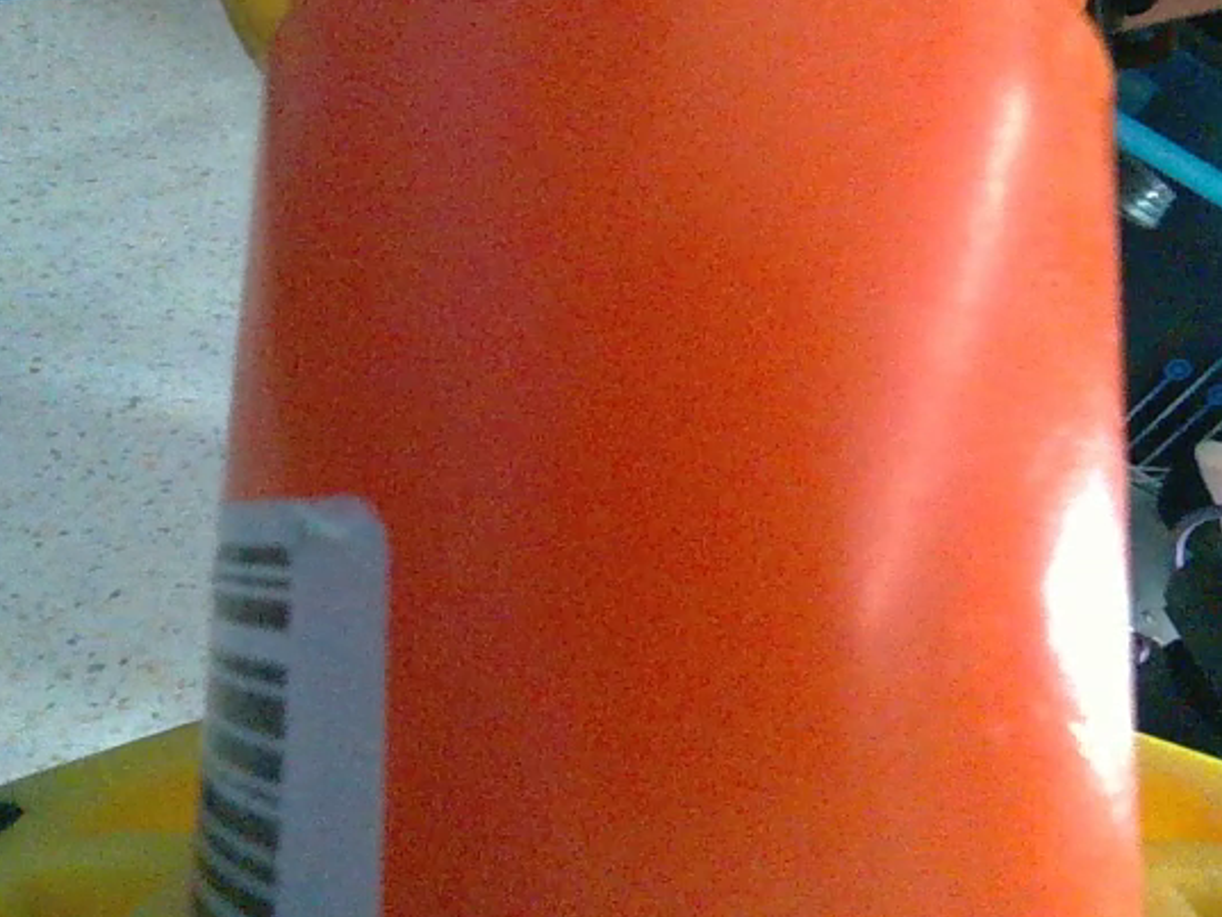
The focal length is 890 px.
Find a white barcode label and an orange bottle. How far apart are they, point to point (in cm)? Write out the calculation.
White barcode label: pixel (287, 845), depth ≈ 4.8 cm
Orange bottle: pixel (672, 572), depth ≈ 4.5 cm
Gap in the image plane ≈ 2.6 cm
Depth gap = 4.8 − 4.5 = 0.3 cm
Distance = √(gap in the image plane² + depth gap²) = √(2.6² + 0.3²) = 2.6 cm
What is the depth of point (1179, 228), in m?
0.61
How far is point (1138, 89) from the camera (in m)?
0.58
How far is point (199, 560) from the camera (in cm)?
32.5
